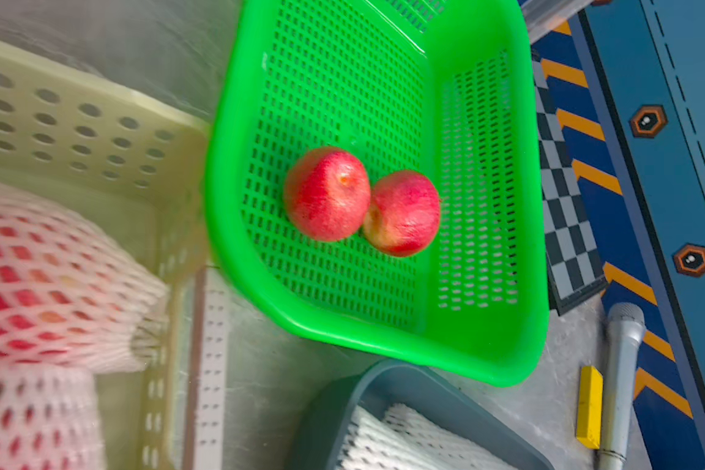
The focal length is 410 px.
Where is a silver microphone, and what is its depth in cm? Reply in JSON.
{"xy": [620, 390], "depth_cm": 52.9}
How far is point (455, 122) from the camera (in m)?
0.419
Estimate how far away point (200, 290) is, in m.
0.178
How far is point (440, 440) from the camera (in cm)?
29.9
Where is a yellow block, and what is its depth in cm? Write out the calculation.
Pixel: (589, 407)
Endpoints: (587, 447), (593, 367)
Size in the image = sqrt((593 - 587)^2 + (447 - 367)^2) = 80 px
Physical size: about 9.3 cm
Distance = focal length * physical size / size in the image = 410 * 9.3 / 80 = 47.7 cm
